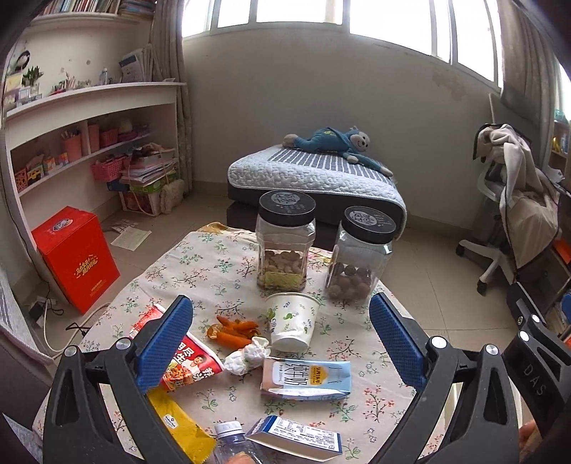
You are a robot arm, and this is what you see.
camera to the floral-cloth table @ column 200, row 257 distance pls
Around 0.468 m
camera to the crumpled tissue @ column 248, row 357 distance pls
Around 0.258 m
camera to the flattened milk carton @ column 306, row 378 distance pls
Around 0.243 m
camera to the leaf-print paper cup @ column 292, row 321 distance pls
Around 0.293 m
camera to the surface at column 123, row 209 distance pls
Around 1.166 m
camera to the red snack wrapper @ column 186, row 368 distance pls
Around 0.221 m
